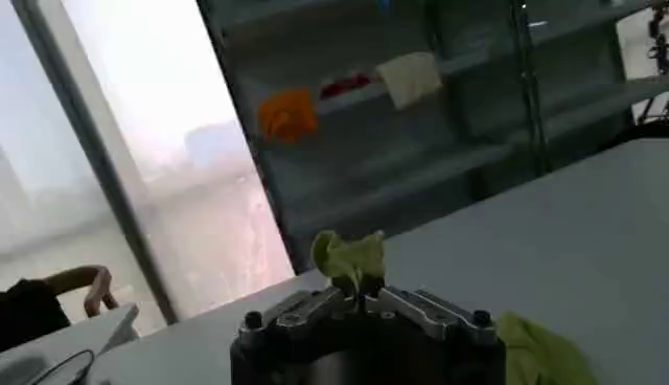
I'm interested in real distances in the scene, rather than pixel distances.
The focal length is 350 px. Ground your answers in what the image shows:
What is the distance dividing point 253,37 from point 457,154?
931mm

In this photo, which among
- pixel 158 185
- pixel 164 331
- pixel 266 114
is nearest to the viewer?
pixel 164 331

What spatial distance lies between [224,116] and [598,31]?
1.931m

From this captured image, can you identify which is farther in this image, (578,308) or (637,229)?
(637,229)

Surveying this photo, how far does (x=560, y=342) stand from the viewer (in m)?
0.318

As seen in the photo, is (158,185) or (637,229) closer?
(637,229)

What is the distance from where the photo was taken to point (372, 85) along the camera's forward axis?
1.179 metres

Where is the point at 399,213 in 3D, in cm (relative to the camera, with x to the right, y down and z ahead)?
(30.3, 8.1, 162.9)

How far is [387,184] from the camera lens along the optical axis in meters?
1.312

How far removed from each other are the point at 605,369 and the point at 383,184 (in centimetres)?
106.0

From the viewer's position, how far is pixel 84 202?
160.6cm

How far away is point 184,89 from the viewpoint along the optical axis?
156.1cm

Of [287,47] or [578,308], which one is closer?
[578,308]

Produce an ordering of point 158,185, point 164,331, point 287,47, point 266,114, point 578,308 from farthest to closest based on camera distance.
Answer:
point 158,185
point 287,47
point 266,114
point 164,331
point 578,308

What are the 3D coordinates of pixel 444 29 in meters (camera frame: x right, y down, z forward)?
(0.473, -0.723, 1.486)

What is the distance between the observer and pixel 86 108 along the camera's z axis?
5.022 ft

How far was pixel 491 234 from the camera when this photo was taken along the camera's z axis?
0.563 meters

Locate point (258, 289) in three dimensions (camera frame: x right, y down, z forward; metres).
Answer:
(-0.397, 0.477, 1.779)

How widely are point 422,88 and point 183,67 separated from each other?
3.498 ft

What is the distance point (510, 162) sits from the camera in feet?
4.794

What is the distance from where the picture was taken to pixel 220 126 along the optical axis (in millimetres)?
1608

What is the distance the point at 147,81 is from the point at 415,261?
59.58 inches

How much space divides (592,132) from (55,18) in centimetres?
258.2
